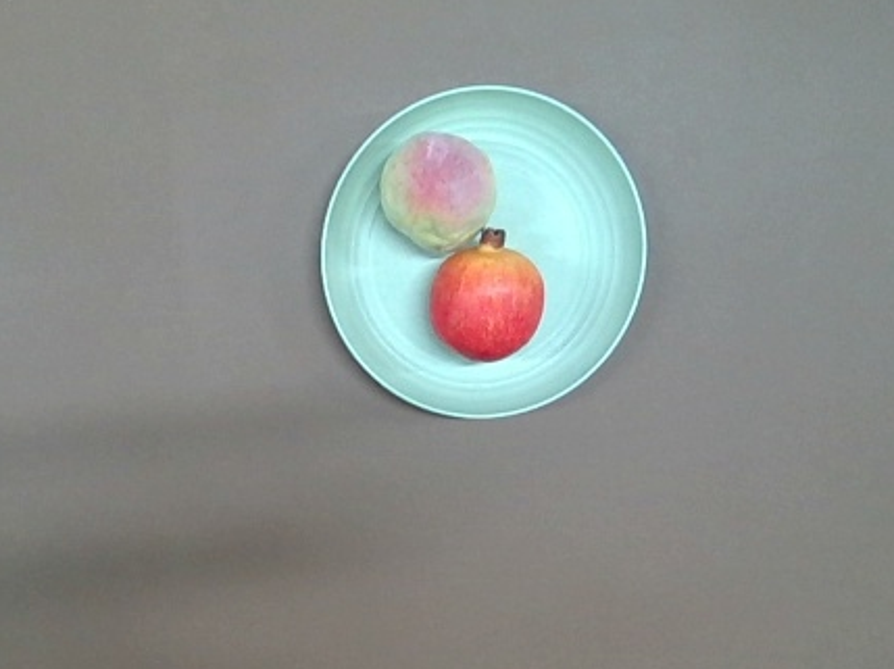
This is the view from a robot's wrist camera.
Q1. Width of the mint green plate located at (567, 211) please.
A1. 22.6 centimeters

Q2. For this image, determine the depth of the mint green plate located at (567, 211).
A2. 56.8 centimeters

